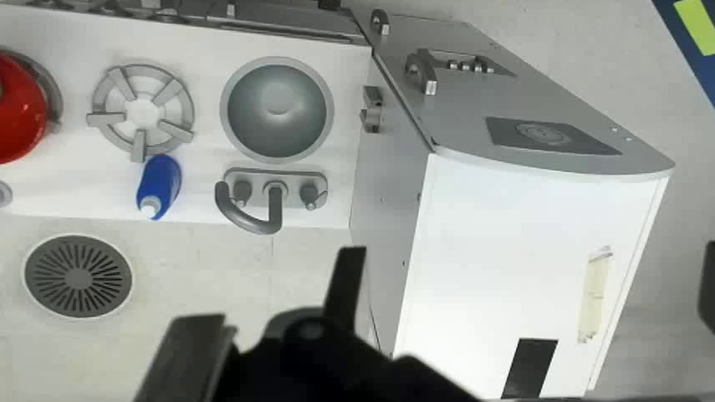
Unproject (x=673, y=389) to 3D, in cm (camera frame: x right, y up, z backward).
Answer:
(106.4, -63.6, -196.0)

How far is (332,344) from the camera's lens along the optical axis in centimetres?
11.2

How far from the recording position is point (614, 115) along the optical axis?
1.494 metres

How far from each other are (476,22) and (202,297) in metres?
0.929

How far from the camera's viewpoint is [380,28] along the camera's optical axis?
971 mm

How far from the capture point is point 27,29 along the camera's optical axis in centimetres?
84.9

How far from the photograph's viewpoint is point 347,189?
3.172 feet

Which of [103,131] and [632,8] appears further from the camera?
[632,8]

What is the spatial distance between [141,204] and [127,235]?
65.7 cm

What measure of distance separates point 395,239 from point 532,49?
3.029ft

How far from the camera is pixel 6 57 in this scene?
812 millimetres

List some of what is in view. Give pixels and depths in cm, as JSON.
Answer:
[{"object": "cabinet", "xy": [516, 228], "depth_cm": 57.4}, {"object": "spout", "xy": [249, 224], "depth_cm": 80.6}, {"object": "tabletop", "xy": [77, 177], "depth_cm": 94.4}]

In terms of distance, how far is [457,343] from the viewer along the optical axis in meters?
0.630

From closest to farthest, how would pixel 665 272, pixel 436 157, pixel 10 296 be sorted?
1. pixel 436 157
2. pixel 10 296
3. pixel 665 272

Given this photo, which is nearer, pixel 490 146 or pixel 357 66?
pixel 490 146

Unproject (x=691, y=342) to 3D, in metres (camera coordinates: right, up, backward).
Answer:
(1.078, -0.459, -1.875)

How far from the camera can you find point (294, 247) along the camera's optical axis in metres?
1.494

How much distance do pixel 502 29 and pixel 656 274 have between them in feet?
2.968
